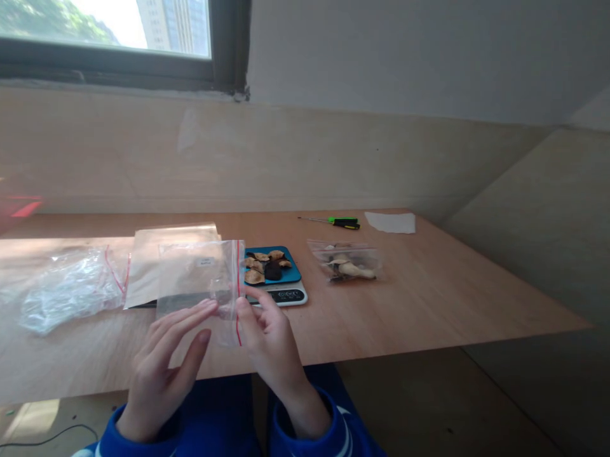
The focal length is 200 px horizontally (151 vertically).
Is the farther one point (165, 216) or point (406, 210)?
point (406, 210)

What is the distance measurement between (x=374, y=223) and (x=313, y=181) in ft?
0.882

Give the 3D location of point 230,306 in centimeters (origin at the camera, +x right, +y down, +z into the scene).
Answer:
(-8.5, 12.1, 22.1)

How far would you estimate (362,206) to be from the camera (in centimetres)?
76.9

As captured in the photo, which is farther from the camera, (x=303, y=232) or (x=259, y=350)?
(x=303, y=232)

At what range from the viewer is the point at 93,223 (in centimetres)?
46.4

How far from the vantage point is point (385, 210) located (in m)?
0.810

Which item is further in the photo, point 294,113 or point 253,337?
point 294,113

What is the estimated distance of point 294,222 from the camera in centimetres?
63.4

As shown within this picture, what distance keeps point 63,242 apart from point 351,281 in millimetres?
689

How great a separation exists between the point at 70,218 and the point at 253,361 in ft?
2.205

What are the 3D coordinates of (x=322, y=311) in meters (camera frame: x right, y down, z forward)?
(0.030, 0.207, 0.394)

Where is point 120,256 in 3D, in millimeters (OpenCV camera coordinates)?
(-408, 82, 373)

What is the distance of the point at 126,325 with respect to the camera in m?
0.275

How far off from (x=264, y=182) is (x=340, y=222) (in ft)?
0.929

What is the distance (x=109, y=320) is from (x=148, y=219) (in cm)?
38.5

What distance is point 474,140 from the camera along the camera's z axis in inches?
29.14

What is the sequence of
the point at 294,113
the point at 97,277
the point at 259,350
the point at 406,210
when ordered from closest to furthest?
1. the point at 259,350
2. the point at 97,277
3. the point at 294,113
4. the point at 406,210

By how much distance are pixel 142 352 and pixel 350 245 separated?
0.493 m

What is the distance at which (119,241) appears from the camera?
417 mm

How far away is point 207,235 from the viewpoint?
0.433 metres

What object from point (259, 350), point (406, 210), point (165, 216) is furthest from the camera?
point (406, 210)

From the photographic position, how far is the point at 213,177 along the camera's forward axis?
51.2cm
